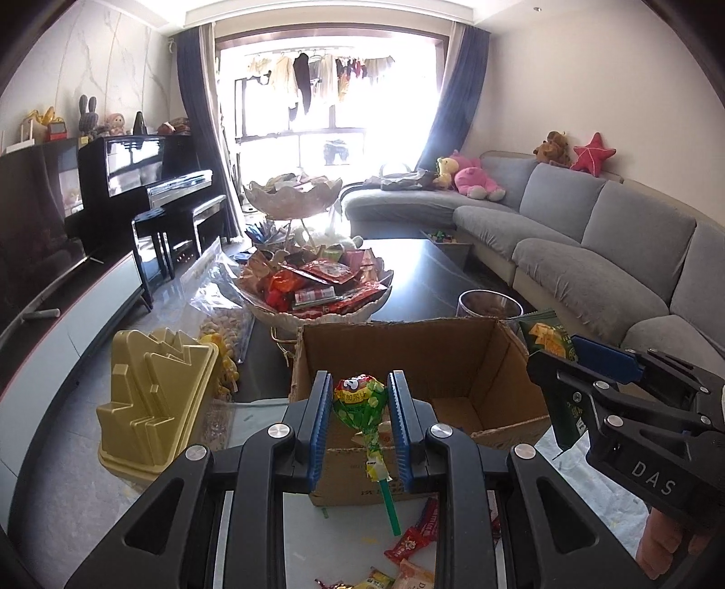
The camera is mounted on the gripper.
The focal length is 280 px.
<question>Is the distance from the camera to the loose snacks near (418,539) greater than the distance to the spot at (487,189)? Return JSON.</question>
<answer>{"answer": false}</answer>
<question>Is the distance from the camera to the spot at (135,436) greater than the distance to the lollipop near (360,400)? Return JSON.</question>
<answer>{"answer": true}</answer>
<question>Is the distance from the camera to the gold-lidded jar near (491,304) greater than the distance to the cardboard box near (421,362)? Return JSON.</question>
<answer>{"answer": true}</answer>
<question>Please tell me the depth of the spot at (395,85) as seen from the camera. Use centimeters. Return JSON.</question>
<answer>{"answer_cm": 262.7}</answer>
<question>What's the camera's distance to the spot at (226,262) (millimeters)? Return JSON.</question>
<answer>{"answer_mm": 533}</answer>
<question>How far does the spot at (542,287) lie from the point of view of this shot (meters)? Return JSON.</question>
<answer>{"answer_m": 0.993}</answer>
